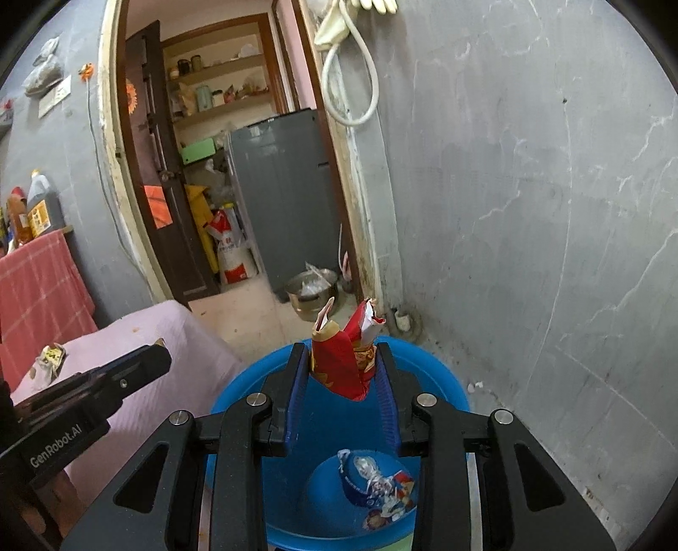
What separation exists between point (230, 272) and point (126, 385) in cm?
164.7

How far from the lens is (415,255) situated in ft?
2.710

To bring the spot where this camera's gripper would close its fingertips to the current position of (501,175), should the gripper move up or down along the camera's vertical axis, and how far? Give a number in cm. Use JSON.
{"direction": "up", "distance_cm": 24.3}

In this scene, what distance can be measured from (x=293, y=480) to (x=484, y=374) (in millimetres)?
572

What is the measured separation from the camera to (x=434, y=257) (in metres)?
0.723

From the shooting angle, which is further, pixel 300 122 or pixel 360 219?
pixel 300 122

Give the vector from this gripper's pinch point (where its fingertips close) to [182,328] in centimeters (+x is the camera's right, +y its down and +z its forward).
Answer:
(-20.9, 2.5, 17.5)

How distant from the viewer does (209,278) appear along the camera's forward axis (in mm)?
1529

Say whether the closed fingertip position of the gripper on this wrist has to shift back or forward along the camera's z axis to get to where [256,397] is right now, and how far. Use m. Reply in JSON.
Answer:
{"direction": "back", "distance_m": 0.051}

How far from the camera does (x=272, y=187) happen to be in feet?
3.477

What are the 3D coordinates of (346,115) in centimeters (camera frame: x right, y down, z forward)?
(3.2, -52.1, 69.4)

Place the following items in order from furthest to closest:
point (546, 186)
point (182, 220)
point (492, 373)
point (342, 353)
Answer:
point (182, 220) > point (492, 373) > point (546, 186) > point (342, 353)

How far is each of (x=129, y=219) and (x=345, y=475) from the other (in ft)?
2.866

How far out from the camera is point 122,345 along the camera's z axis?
22.7cm

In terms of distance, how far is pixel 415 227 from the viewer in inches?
30.33

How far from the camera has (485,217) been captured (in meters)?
0.482

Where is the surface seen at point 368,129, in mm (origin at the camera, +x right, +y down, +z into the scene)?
(102, -486, 723)

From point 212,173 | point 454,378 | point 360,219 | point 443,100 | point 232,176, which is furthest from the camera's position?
point 212,173

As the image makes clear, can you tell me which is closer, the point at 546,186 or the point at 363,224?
the point at 546,186

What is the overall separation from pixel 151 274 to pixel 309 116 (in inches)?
36.36

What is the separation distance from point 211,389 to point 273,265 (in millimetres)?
924

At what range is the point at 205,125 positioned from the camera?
1542 mm

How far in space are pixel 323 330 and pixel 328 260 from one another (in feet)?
3.881

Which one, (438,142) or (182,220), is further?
(182,220)

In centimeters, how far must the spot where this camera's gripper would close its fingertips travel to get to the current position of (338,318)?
96.7

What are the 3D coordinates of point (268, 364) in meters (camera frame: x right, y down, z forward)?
(-0.089, 0.106, 0.319)

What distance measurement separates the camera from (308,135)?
40.64 inches
